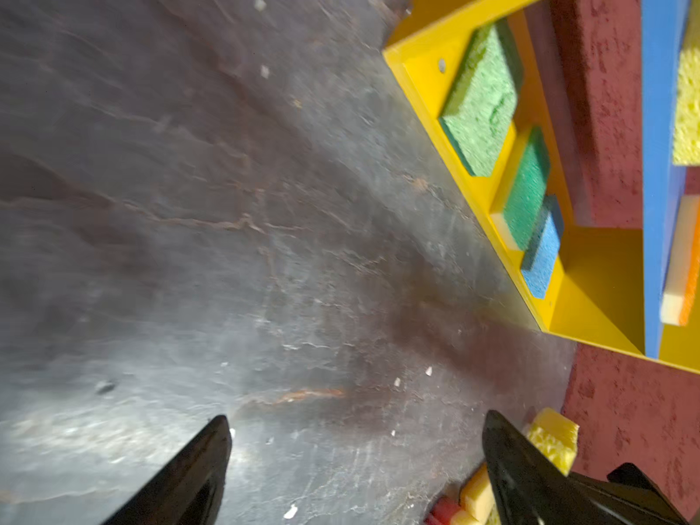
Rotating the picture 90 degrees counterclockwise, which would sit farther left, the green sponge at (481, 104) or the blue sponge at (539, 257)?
The green sponge.
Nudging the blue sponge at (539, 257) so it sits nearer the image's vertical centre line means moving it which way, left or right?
Left.
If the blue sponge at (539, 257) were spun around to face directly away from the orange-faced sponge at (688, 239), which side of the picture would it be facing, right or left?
Left.
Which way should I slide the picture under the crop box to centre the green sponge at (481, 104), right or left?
Left.
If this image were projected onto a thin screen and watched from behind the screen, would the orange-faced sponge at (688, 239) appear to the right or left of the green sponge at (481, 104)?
Left.
